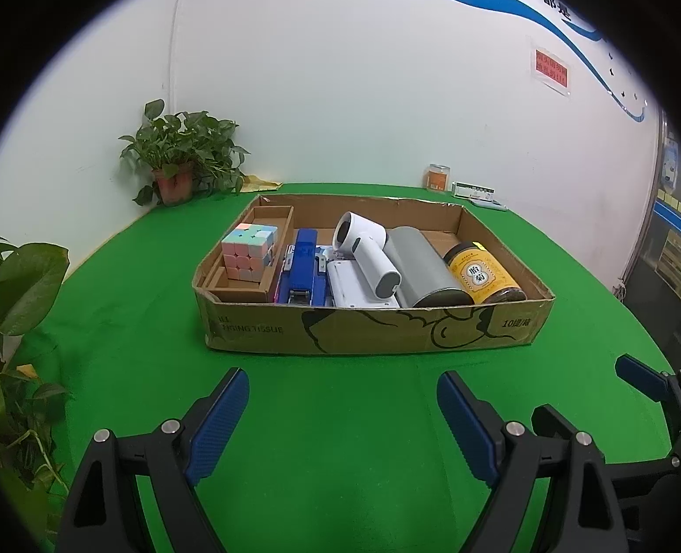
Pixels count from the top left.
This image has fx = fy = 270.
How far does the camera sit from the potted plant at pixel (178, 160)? Estimated at 72.1 centimetres.
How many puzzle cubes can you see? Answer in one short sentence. There is one puzzle cube.
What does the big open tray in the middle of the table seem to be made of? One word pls Cardboard
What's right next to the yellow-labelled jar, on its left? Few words the grey cylinder
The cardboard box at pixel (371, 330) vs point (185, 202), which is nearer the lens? It looks like the cardboard box at pixel (371, 330) is nearer.
